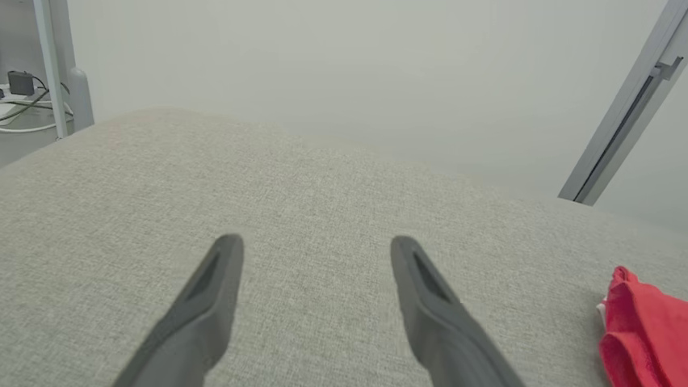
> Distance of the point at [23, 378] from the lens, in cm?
About 15.2cm
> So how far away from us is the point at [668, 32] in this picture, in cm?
About 57.9cm
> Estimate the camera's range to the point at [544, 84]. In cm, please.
About 64.5cm
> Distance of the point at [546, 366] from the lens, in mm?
About 207mm
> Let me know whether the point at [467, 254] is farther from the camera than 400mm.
No
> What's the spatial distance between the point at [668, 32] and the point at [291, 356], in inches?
About 27.7in
